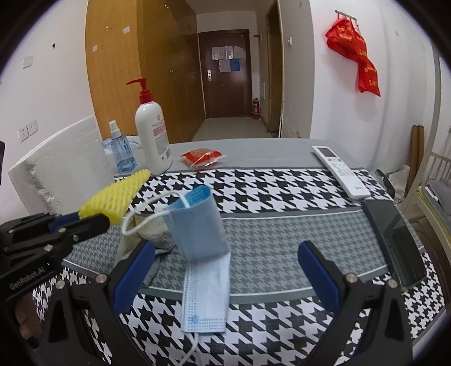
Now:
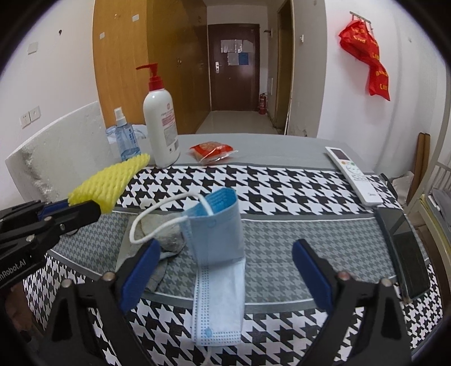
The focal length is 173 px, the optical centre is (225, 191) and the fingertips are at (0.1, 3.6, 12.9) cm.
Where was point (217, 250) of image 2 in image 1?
[200, 243]
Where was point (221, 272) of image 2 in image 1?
[208, 266]
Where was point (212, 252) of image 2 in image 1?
[197, 245]
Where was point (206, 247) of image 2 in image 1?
[190, 240]
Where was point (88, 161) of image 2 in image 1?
[86, 171]
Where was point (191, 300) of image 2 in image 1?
[181, 292]
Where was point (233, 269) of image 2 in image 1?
[219, 262]
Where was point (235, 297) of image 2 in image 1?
[220, 288]
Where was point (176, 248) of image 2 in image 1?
[167, 245]
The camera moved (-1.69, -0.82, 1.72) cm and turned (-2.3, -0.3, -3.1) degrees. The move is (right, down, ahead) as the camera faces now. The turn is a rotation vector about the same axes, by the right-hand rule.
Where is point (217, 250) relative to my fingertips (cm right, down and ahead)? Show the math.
Same point in image 1: (200, 243)
Lens distortion: small
Corrected for the turn = (200, 243) rotated by (2.3, 0.3, 3.1) degrees = (199, 234)
Shift in x = 199 - 217 = -18 px
Pixels from centre = 199 - 225 = -26 px
Depth = (focal length * move right - pixels from centre * move ahead) / shift = (173 * (-1.69) - (-26) * 1.72) / (-18) = (-292.37 - (-44.72)) / (-18) = -247.65 / (-18) = 13.8 cm
Right of the camera = (x - centre x) * depth / focal length = (217 - 225) * 13.8 / 173 = -0.6 cm
Down from the camera = (y - centre y) * depth / focal length = (250 - 191) * 13.8 / 173 = 4.7 cm
From the fingertips = (right, down, depth) - fingertips = (-0.6, 4.7, 13.8) - (0.1, 3.6, 12.9) = (-0.7, 1.1, 0.9) cm
Between the fingers? maybe
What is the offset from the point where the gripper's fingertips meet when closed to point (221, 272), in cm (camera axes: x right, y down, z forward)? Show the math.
Same point in image 1: (208, 266)
Lens distortion: small
Corrected for the turn = (208, 266) rotated by (2.3, 0.3, 3.1) degrees = (205, 257)
Shift in x = 205 - 221 = -16 px
Pixels from centre = 205 - 225 = -20 px
Depth = (focal length * move right - pixels from centre * move ahead) / shift = (173 * (-1.69) - (-20) * 1.72) / (-16) = (-292.37 - (-34.4)) / (-16) = -257.97 / (-16) = 16.1 cm
Right of the camera ≈ -0.4 cm
Down from the camera ≈ 8.2 cm
From the fingertips = (right, down, depth) - fingertips = (-0.4, 8.2, 16.1) - (0.1, 3.6, 12.9) = (-0.5, 4.6, 3.2) cm
Between the fingers? no
